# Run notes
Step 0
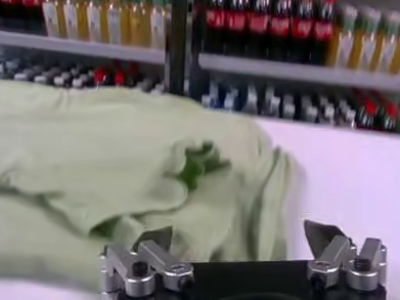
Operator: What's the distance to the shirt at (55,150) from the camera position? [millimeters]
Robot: 344
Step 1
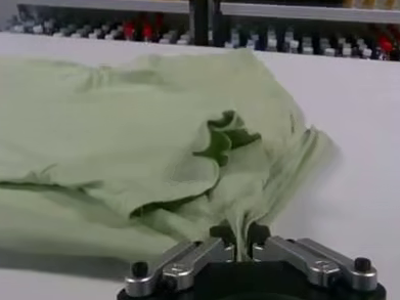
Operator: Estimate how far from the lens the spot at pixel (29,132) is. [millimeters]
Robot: 341
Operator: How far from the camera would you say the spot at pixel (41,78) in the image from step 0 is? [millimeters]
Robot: 1294
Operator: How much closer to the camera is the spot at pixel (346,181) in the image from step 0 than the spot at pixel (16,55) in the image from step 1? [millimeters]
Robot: 214
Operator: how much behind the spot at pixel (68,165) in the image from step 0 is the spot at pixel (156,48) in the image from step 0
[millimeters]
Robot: 848
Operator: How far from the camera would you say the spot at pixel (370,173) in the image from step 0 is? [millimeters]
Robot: 348
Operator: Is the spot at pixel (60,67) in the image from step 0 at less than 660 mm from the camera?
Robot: no
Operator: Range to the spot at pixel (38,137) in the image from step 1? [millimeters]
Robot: 331
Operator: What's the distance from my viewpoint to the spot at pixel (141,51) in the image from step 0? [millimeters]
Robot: 1175
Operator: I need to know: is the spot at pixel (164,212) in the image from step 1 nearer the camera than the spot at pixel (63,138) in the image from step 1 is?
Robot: yes
